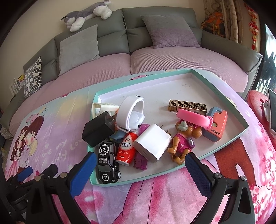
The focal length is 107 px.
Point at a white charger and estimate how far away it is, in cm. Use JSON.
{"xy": [152, 143], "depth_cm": 14.1}
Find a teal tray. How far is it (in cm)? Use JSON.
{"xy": [224, 103], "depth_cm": 18.3}
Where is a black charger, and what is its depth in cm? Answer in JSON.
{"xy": [96, 131], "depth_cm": 15.4}
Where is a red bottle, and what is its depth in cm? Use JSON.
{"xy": [126, 149], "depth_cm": 15.6}
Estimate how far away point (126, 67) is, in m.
0.502
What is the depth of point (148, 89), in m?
0.270
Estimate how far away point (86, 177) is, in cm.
8.0
